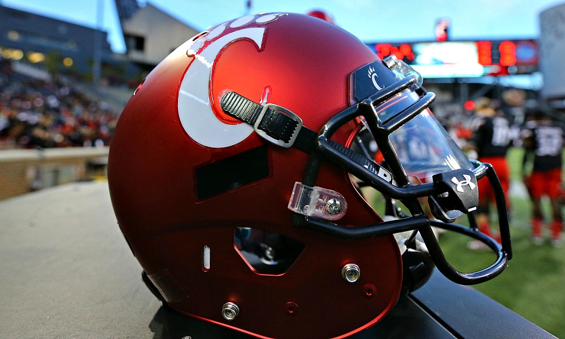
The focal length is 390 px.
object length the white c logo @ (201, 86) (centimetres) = 11.4
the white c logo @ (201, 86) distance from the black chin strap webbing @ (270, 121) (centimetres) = 7.9
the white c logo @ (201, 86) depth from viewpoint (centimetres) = 35.4
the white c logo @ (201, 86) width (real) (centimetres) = 7.6
